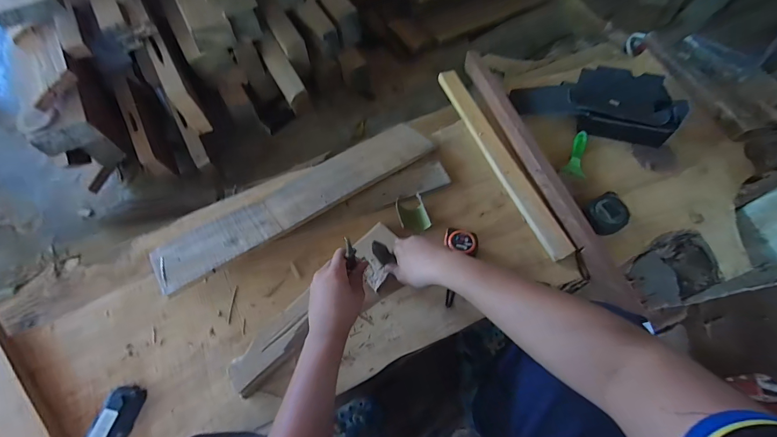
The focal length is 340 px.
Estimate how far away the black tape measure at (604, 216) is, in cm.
68.3
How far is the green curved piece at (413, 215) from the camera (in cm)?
71.2
